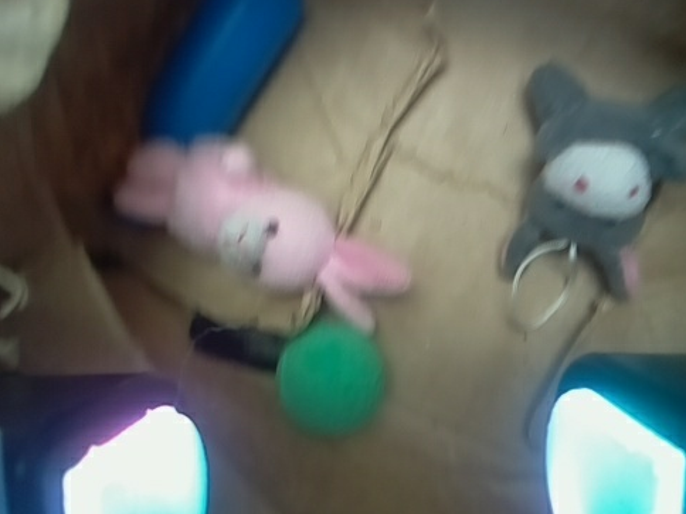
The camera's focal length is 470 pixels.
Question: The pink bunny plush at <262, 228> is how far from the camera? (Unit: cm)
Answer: 14.9cm, roughly.

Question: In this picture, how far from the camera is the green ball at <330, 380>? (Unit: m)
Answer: Around 0.167m.

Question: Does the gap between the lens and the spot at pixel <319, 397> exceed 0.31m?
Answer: No.

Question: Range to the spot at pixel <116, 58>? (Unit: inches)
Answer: The spot at pixel <116, 58> sits about 6.1in away.

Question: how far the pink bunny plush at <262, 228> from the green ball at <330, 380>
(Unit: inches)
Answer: That's roughly 2.3in.

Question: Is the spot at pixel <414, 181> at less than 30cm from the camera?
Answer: Yes.

